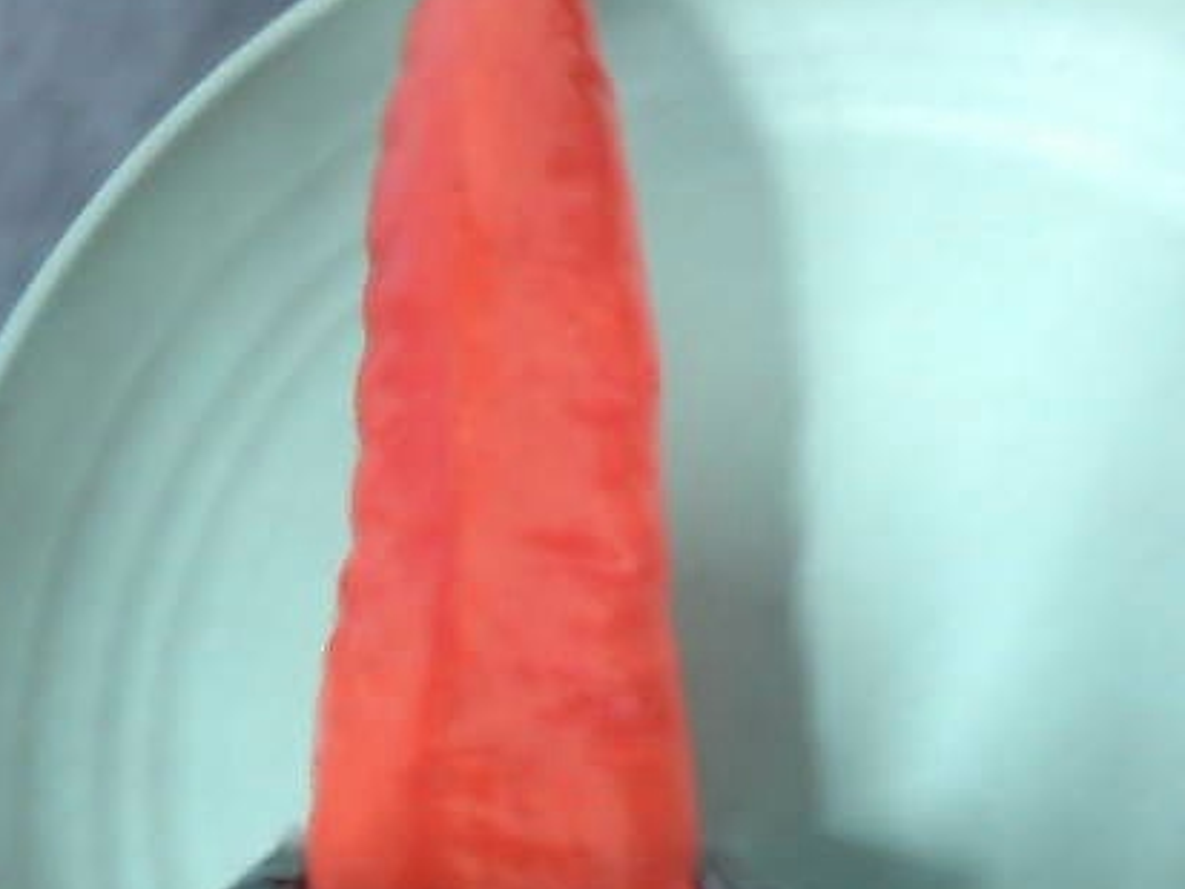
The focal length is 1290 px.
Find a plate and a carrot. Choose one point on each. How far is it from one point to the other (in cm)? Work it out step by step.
Plate: at (991, 514), depth: about 14.3 cm
Carrot: at (503, 661), depth: about 11.2 cm
Gap in the image plane: about 5.6 cm
Depth gap = 14.3 - 11.2 = 3.1 cm
Straight-line distance = sqrt(gap in the image plane^2 + depth gap^2) = sqrt(5.6^2 + 3.1^2) = 6.4 cm
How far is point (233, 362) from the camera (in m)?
0.172
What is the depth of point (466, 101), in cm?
12.8
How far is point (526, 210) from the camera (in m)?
0.125
